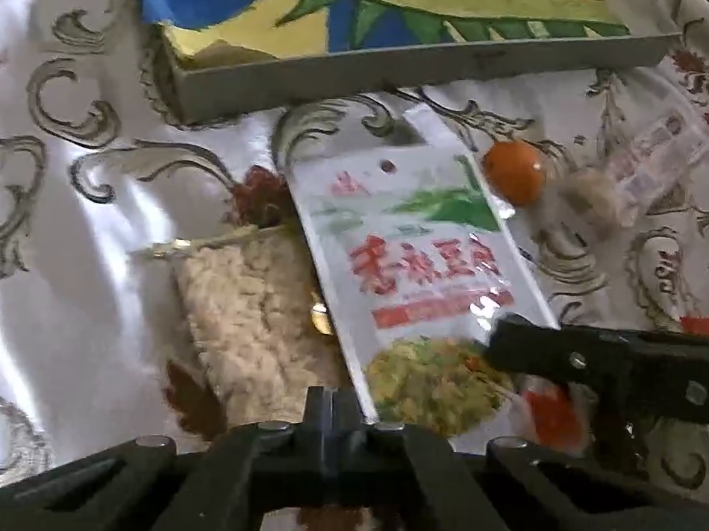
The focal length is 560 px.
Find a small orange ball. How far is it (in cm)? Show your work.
Position in the image: (513, 165)
Edges: (490, 148), (541, 191)
Apparent size = sqrt((541 - 490)**2 + (191 - 148)**2) = 67 px
True size ~ 3.4 cm
Distance = focal length * true size / apparent size = 560 * 3.4 / 67 = 28.4 cm
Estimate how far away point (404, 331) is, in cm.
20.2
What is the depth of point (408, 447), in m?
0.097
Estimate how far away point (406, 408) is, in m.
0.189
